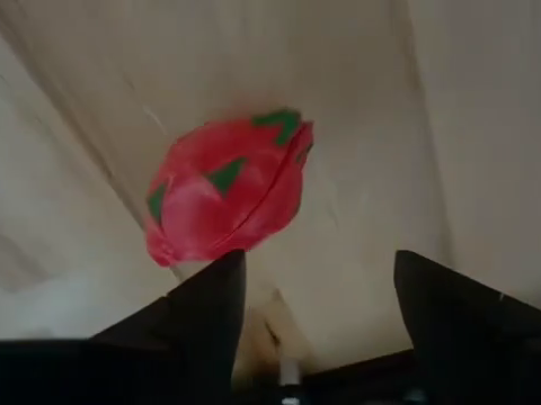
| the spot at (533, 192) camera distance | 6.5 inches |
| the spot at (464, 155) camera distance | 6.1 inches |
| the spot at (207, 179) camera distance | 4.7 inches |
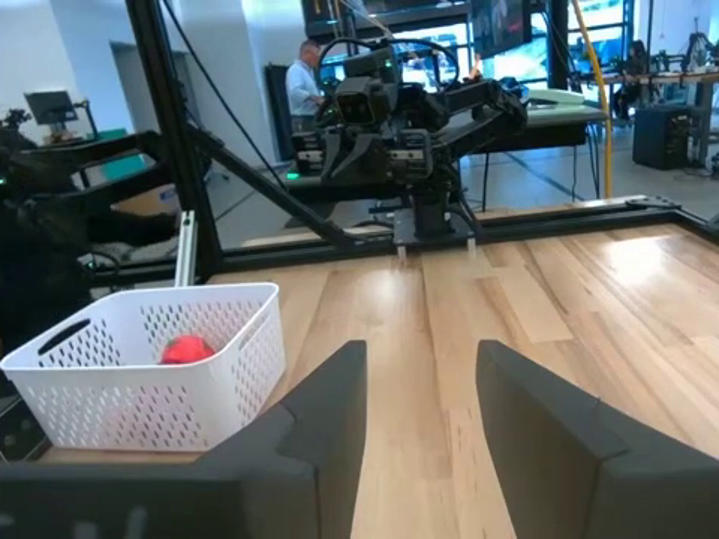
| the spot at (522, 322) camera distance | 19.7 inches |
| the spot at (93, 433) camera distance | 15.6 inches |
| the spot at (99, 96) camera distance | 203.7 inches |
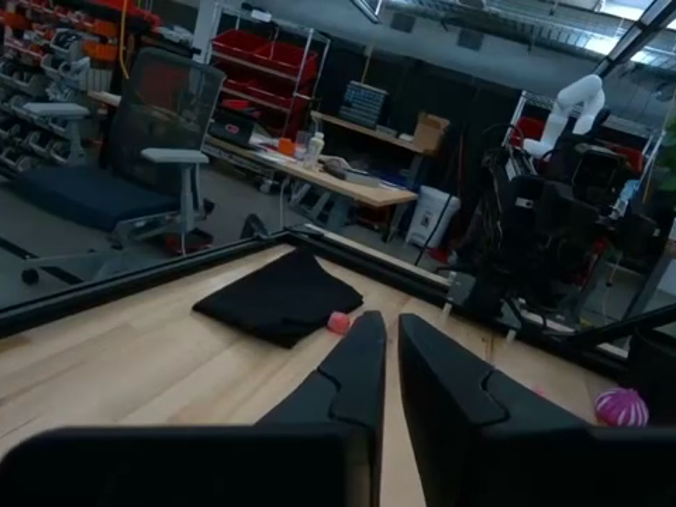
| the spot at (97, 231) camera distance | 70.0 inches |
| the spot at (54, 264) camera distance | 85.9 inches |
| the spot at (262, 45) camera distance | 188.3 inches |
